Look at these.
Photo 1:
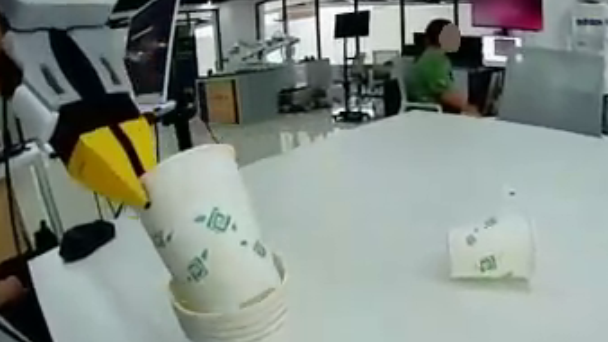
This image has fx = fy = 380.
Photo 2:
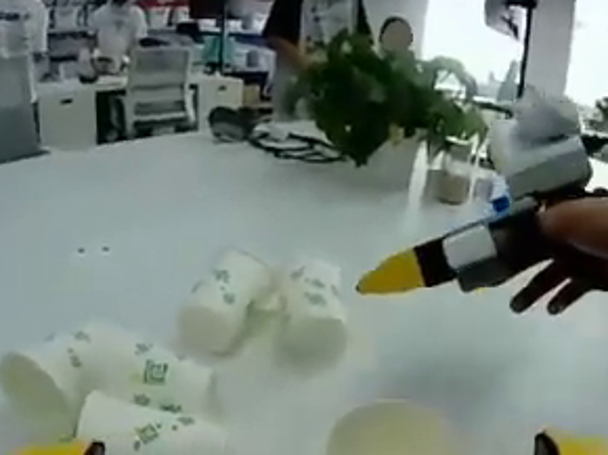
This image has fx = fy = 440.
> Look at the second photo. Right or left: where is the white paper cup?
left
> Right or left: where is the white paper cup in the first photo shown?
right
